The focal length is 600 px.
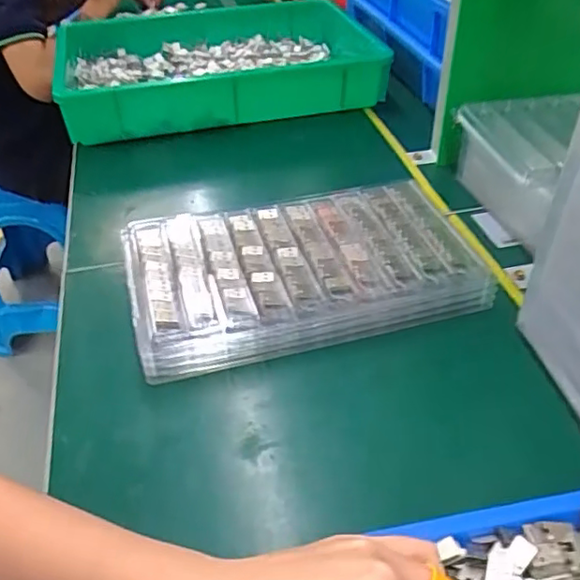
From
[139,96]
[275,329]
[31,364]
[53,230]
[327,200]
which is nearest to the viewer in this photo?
[275,329]

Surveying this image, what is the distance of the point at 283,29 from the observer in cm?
99.3

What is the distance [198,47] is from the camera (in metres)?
0.967

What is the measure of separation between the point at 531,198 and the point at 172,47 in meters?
0.646

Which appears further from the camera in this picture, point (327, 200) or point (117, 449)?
point (327, 200)

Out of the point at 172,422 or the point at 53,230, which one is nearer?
the point at 172,422

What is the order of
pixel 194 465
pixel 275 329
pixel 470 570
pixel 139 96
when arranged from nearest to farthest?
pixel 470 570 → pixel 194 465 → pixel 275 329 → pixel 139 96

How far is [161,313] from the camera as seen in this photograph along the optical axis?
0.479 metres

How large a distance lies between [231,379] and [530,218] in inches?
12.69

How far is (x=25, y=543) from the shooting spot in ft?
0.985

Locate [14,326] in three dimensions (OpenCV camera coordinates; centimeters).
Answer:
(-68.3, 9.1, 149.2)

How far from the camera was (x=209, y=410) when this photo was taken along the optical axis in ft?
1.467

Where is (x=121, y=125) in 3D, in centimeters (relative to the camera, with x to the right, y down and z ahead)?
(-21.7, -21.3, 77.6)

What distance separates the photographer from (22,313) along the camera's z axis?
4.824 feet

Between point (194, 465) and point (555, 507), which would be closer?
point (555, 507)

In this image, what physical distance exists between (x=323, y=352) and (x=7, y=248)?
5.085ft

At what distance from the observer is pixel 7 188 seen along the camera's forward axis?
127.7 cm

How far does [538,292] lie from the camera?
0.470 m

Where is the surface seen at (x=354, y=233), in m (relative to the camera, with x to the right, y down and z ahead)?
(0.059, -0.051, 0.551)

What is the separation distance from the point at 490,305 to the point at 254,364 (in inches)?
8.19

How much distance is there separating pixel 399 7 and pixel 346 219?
477mm

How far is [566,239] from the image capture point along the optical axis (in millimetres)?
434

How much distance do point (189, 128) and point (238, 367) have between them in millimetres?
438
